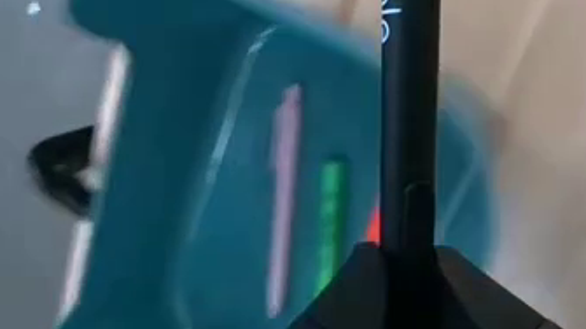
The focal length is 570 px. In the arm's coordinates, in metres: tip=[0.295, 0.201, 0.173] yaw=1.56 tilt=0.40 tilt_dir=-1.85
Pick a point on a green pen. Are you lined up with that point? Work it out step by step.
Green pen: at (331, 223)
Spot straight below the gripper: (529, 128)
Offset right in the image ≈ -0.106 m
Offset up in the image ≈ -0.061 m
Image right, in the arm's axes = (cos(yaw), sin(yaw)) = (cos(1.56), sin(1.56)) = (0.011, 1.000)
Image up, in the arm's axes = (-sin(yaw), cos(yaw)) = (-1.000, 0.011)
Move = offset right × image right + offset up × image up = -0.106 × (0.011, 1.000) + (-0.061) × (-1.000, 0.011) = (0.060, -0.107) m
New position = tip + move = (0.295, 0.201) + (0.060, -0.107) = (0.355, 0.094) m
Distance to move = √(0.060² + (-0.107)²) = 0.123 m
Lined up (within 0.02 m)? 0.123 ≥ 0.02, so no
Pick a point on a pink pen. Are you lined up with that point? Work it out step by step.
Pink pen: at (287, 112)
Spot straight below the gripper: (529, 128)
Offset right in the image ≈ -0.132 m
Offset up in the image ≈ 0.002 m
Image right, in the arm's axes = (cos(yaw), sin(yaw)) = (cos(1.56), sin(1.56)) = (0.011, 1.000)
Image up, in the arm's axes = (-sin(yaw), cos(yaw)) = (-1.000, 0.011)
Move = offset right × image right + offset up × image up = -0.132 × (0.011, 1.000) + 0.002 × (-1.000, 0.011) = (-0.003, -0.132) m
New position = tip + move = (0.295, 0.201) + (-0.003, -0.132) = (0.292, 0.069) m
Distance to move = √((-0.003)² + (-0.132)²) = 0.132 m
Lined up (within 0.02 m)? 0.132 ≥ 0.02, so no
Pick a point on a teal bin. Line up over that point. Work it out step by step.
Teal bin: at (168, 326)
Spot straight below the gripper: (529, 128)
Offset right in the image ≈ -0.223 m
Offset up in the image ≈ -0.146 m
Image right, in the arm's axes = (cos(yaw), sin(yaw)) = (cos(1.56), sin(1.56)) = (0.011, 1.000)
Image up, in the arm's axes = (-sin(yaw), cos(yaw)) = (-1.000, 0.011)
Move = offset right × image right + offset up × image up = -0.223 × (0.011, 1.000) + (-0.146) × (-1.000, 0.011) = (0.144, -0.225) m
New position = tip + move = (0.295, 0.201) + (0.144, -0.225) = (0.439, -0.024) m
Distance to move = √(0.144² + (-0.225)²) = 0.267 m
Lined up before the move (within 0.02 m)? 0.267 ≥ 0.02, so no
